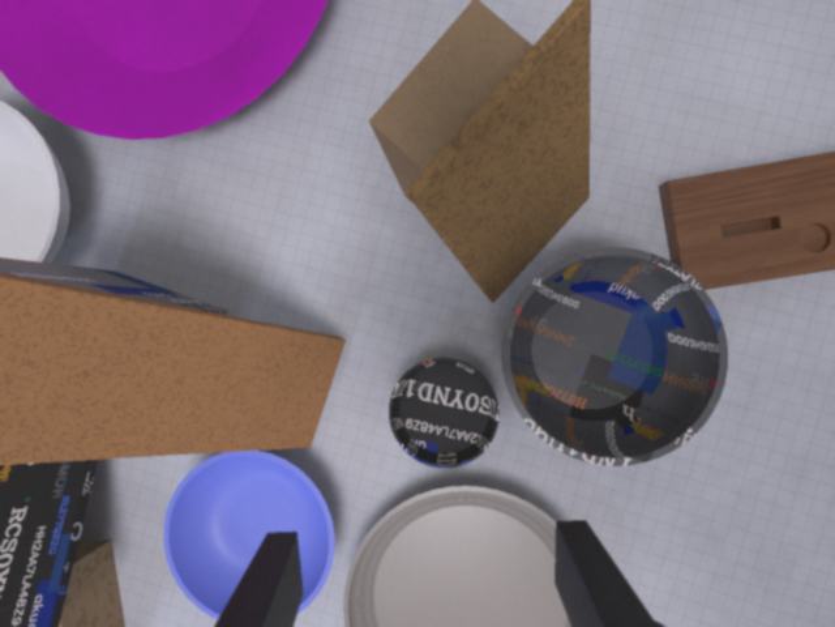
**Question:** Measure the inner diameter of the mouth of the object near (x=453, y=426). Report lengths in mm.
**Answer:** 54 mm.

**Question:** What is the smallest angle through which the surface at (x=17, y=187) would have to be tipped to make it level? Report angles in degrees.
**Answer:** 0 degrees.

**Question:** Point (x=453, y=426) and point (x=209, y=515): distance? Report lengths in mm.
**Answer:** 147 mm.

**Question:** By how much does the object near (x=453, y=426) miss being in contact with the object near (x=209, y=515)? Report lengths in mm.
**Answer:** 47 mm.

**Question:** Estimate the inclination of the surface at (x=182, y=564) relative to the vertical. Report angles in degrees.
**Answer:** 29 degrees.

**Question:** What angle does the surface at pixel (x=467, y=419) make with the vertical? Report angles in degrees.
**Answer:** 90 degrees.

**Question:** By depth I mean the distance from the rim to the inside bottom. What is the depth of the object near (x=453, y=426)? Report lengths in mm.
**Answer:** 11 mm.

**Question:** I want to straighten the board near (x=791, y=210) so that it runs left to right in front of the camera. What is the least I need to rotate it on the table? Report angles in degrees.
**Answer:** 9 degrees.

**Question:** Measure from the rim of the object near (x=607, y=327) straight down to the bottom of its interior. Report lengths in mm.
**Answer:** 35 mm.

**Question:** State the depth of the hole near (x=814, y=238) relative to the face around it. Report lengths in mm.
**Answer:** 3 mm.

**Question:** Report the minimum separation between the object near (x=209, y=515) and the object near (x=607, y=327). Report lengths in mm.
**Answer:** 110 mm.

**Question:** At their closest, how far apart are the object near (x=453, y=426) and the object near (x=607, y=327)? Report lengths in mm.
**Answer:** 11 mm.

